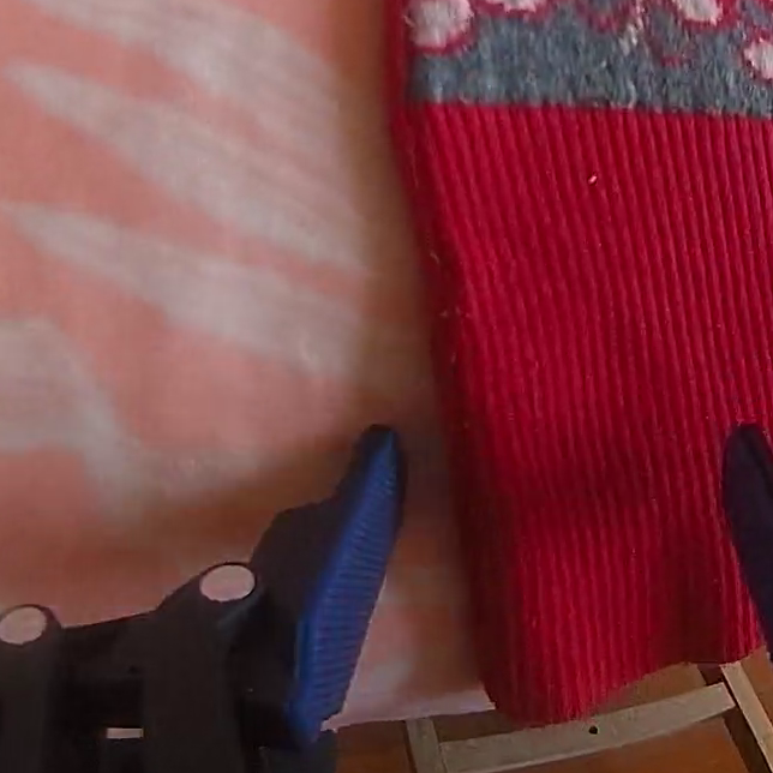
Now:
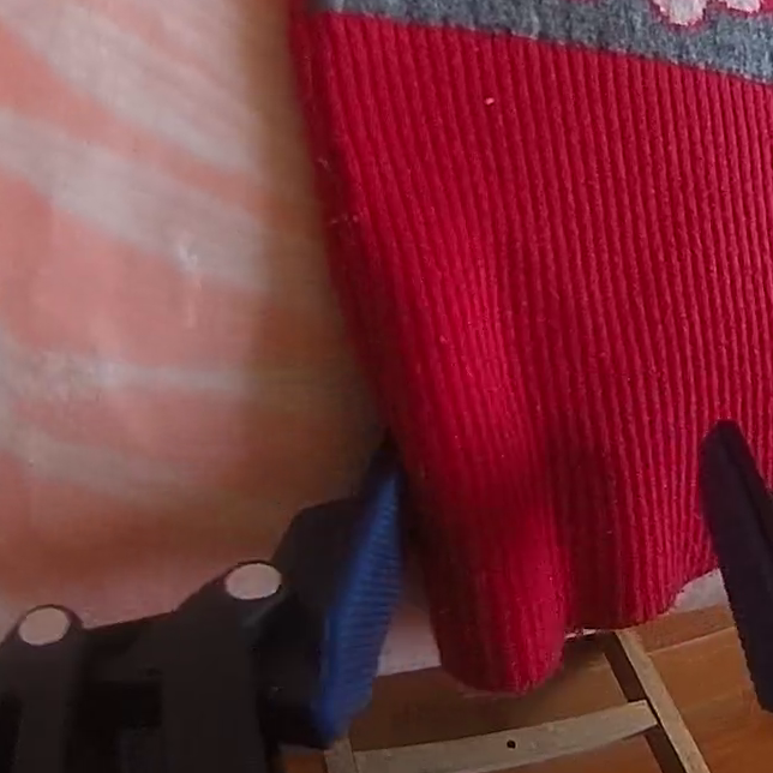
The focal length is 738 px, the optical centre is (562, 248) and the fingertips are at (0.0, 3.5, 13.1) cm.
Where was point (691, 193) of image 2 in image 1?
out of view
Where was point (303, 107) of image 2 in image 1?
[410, 202]
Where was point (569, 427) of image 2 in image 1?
[672, 488]
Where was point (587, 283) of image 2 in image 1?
[691, 349]
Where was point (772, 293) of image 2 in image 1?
out of view
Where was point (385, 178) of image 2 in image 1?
[494, 267]
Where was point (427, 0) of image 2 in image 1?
[526, 80]
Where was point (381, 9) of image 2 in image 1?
[480, 94]
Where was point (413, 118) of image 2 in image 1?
[518, 203]
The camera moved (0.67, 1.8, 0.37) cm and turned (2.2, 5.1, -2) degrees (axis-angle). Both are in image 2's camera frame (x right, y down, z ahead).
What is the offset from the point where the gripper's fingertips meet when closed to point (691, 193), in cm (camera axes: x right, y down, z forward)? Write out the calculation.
In image 1: out of view, so can't triangulate
Depth ~ 14.5 cm
Right of the camera = (x - centre x) * depth / focal length = (691 - 562) * 14.5 / 738 = 2.5 cm
Down from the camera = (y - centre y) * depth / focal length = (193 - 248) * 14.5 / 738 = -1.1 cm
Offset = (right, down, depth) - fingertips = (2.5, -1.1, 14.5) - (0.0, 3.5, 13.1) = (2.5, -4.6, 1.4) cm
Is that point where the fingertips would close? no
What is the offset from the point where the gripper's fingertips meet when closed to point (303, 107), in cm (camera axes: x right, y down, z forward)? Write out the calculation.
In image 1: (410, 202)
Lens distortion: noticeable, but triangulation still works here
Corrected for the turn = (410, 202) rotated by (-2.2, -5.1, 2) degrees = (342, 223)
Shift in y = 223 - 107 = 116 px
Pixels from centre = 223 - 248 = -25 px
Depth = (focal length * move down - pixels from centre * move ahead) / shift = (738 * 1.8 - (-25) * 0.37) / 116 = (1328.4 - (-9.25)) / 116 = 1337.65 / 116 = 11.5 cm
Right of the camera ~ -4.3 cm
Down from the camera ~ -2.4 cm
Offset = (right, down, depth) - fingertips = (-4.3, -2.4, 11.5) - (0.0, 3.5, 13.1) = (-4.3, -5.9, -1.6) cm
Is that point where the fingertips would close? no
